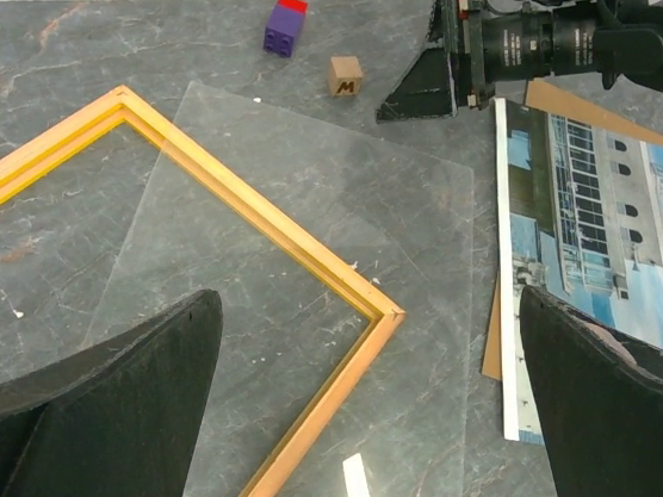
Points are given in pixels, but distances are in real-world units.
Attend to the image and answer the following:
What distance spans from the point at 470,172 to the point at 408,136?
3.11 inches

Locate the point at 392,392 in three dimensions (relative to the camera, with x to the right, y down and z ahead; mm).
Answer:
(53, 122, 438)

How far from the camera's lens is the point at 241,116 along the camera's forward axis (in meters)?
0.52

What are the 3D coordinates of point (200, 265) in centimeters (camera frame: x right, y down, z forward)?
(-11.0, 1.4, 45.1)

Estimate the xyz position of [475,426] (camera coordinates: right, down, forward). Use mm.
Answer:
(125, 154, 440)

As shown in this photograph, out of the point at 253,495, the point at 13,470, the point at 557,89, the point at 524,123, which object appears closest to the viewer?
the point at 13,470

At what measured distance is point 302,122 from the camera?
21.13 inches

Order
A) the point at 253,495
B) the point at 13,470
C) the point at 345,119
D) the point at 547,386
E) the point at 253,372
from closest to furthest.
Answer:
the point at 13,470 → the point at 547,386 → the point at 253,495 → the point at 253,372 → the point at 345,119

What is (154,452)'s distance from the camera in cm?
10.7

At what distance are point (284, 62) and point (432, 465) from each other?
0.43 m

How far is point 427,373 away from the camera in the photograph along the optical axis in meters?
0.45

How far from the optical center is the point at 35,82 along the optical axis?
0.49 metres

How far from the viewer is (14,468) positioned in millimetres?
68

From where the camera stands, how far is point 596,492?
95 millimetres

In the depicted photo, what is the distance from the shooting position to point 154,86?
1.694 feet

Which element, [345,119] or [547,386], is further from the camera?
[345,119]

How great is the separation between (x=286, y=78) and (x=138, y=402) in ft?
1.65

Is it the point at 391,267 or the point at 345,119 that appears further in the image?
the point at 345,119

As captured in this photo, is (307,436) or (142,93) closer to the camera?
(307,436)

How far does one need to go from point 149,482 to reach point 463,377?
39.0 centimetres

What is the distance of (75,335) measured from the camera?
407 millimetres

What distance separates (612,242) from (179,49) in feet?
1.68

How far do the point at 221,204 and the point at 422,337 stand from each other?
0.720ft
